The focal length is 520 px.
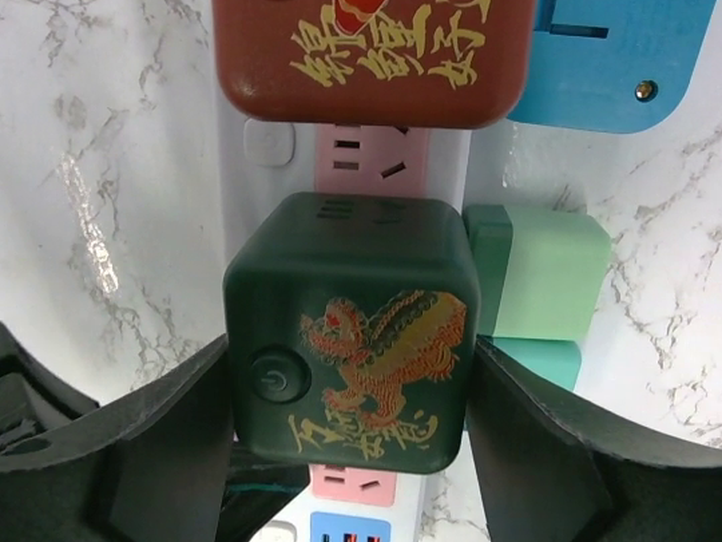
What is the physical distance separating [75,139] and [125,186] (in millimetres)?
25

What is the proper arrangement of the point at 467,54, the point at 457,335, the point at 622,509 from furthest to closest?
the point at 457,335
the point at 467,54
the point at 622,509

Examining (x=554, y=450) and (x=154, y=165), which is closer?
(x=554, y=450)

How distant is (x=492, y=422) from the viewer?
4.45 inches

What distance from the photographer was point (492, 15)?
0.09 m

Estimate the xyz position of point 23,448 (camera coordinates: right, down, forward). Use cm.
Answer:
(-4.8, 2.5, 7.3)

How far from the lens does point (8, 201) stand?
0.694 feet

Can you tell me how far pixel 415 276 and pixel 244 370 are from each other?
44 millimetres

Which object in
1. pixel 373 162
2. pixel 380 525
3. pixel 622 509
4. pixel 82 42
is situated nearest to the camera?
pixel 622 509

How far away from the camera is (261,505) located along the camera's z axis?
184mm

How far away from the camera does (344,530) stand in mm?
216

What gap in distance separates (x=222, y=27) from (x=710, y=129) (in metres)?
0.16

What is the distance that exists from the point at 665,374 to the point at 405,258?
15.5cm

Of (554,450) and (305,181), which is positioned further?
(305,181)

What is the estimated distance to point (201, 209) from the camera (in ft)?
0.67

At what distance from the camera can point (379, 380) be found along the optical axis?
114mm

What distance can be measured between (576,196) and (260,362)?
0.13 metres

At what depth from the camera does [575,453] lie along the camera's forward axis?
71 millimetres

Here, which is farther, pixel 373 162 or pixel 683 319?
pixel 683 319

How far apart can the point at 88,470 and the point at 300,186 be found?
11.0 cm

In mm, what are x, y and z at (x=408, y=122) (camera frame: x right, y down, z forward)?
(9, -27, 95)

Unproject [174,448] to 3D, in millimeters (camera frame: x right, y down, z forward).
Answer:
(-34, 32, 93)

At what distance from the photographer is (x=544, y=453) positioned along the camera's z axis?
82 mm
